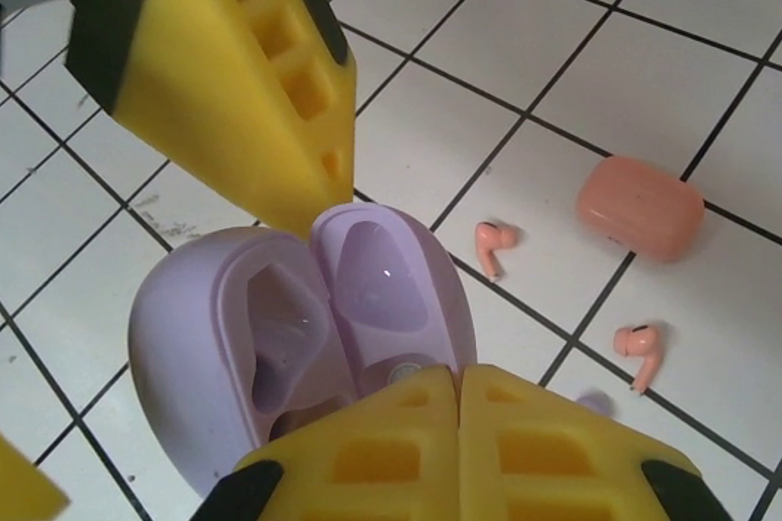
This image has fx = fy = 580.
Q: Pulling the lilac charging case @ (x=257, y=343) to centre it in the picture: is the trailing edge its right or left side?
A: left
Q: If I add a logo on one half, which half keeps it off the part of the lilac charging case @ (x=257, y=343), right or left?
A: right
